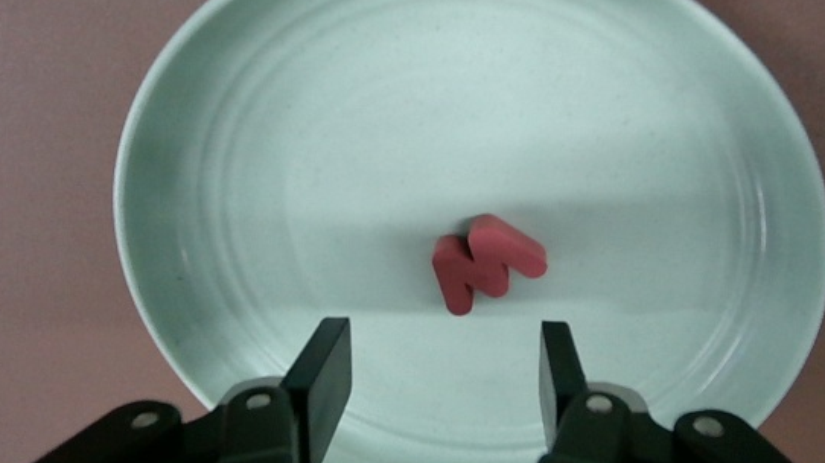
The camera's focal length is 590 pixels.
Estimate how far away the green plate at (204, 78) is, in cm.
16.4
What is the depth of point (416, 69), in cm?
16.6
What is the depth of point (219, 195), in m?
0.186
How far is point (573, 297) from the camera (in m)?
0.191
